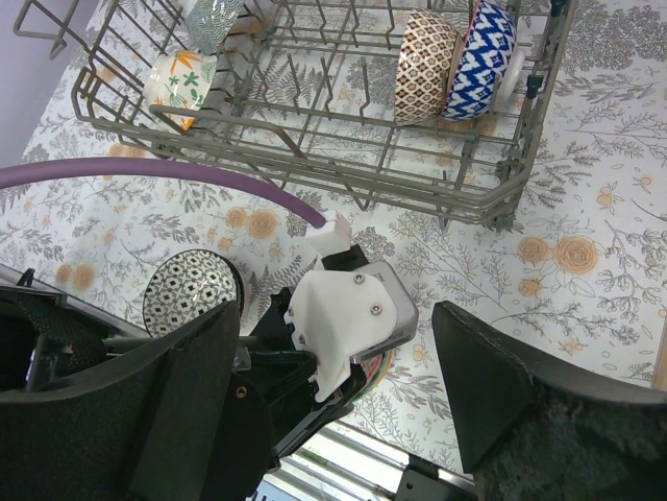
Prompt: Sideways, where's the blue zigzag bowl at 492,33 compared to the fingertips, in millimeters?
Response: 132 mm to the right.

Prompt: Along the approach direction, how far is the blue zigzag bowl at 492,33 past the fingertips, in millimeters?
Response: About 286 mm.

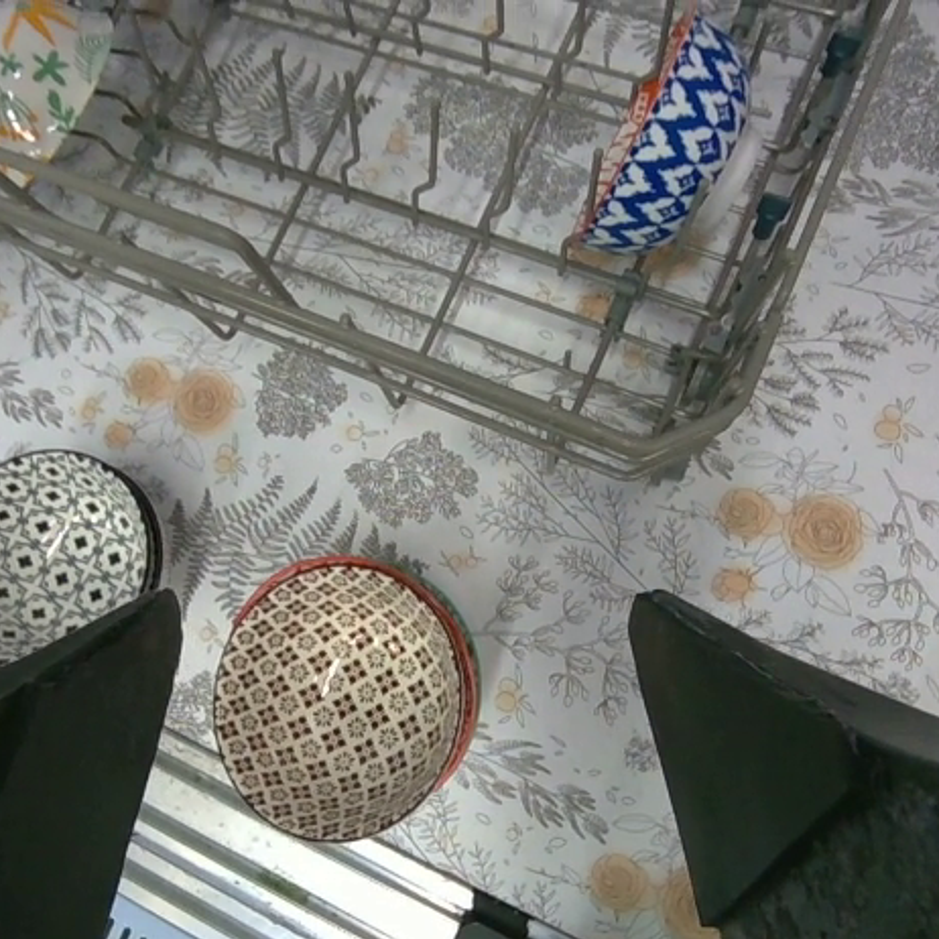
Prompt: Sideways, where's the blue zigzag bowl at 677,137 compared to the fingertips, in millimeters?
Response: 112 mm to the right.

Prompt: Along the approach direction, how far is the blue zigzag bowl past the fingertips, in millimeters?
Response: About 245 mm.

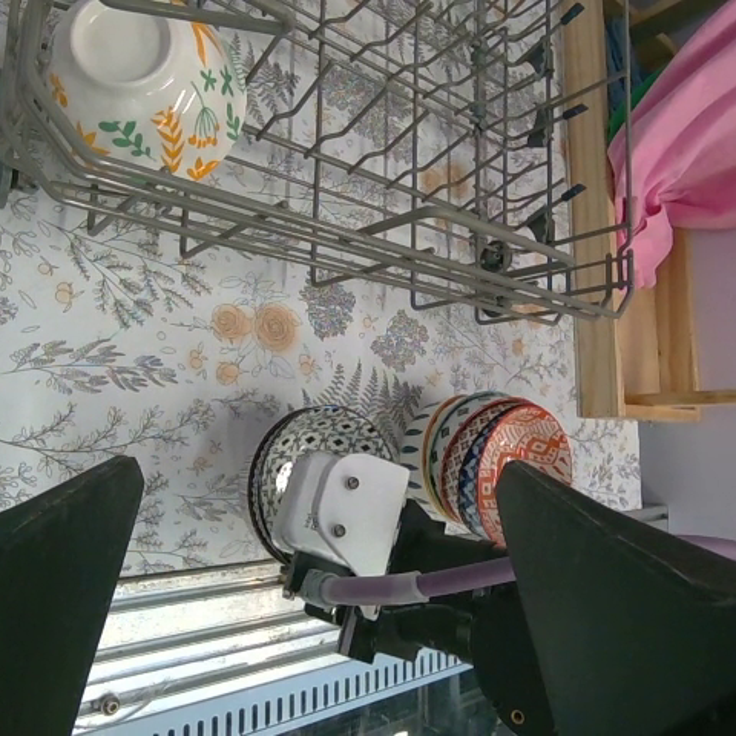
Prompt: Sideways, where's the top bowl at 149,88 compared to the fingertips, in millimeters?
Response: 88 mm to the left.

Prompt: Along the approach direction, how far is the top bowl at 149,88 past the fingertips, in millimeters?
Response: About 228 mm.

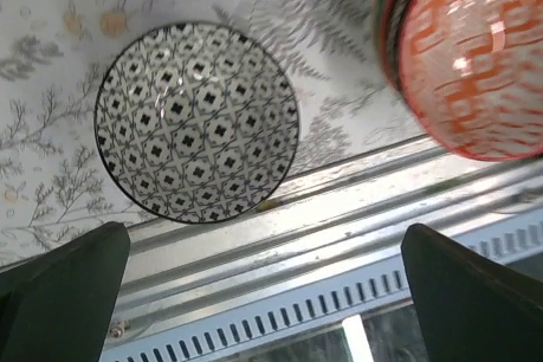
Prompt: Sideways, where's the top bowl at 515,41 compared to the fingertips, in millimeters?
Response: 146 mm to the right.

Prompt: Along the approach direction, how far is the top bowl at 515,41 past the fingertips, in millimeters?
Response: About 152 mm.

